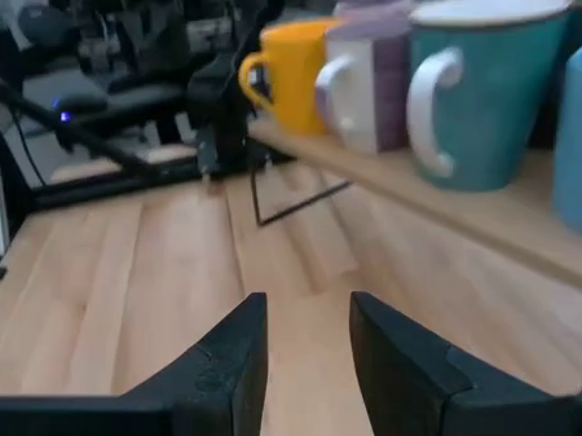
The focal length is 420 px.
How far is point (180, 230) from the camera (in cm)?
59.7
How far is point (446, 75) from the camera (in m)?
0.258
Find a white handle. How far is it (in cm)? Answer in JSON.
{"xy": [439, 71], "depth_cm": 25.2}
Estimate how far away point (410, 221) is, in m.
0.542
